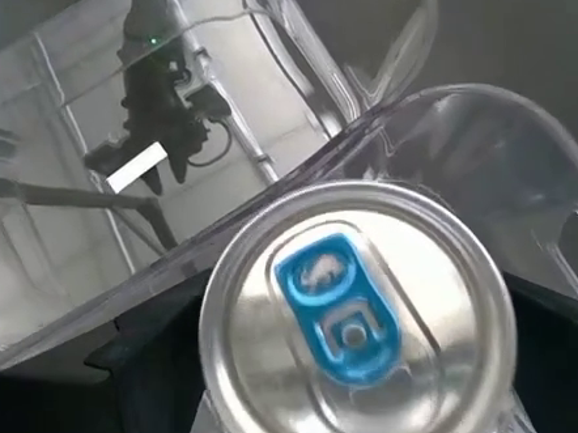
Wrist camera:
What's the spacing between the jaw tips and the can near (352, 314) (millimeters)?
32 mm.

